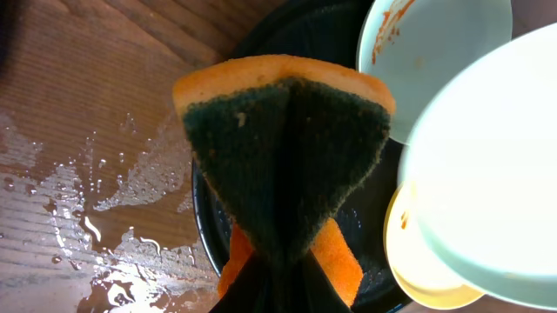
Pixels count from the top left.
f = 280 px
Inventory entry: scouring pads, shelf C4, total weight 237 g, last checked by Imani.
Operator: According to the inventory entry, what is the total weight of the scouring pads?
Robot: The entry gives a total weight of 237 g.
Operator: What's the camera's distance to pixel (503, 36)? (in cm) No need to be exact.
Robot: about 29 cm
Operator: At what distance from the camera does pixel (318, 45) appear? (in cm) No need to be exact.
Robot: about 26 cm
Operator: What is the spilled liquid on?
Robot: The brown wooden surface.
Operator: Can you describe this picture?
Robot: A bent dark green and orange sponge-like piece is seen from above over a round black object, with white and yellow dishware to the right and a wet wooden surface to the left.
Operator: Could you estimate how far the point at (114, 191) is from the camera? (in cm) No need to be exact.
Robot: about 21 cm
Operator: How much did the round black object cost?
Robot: The photo doesn't show what it cost, so I can't tell.
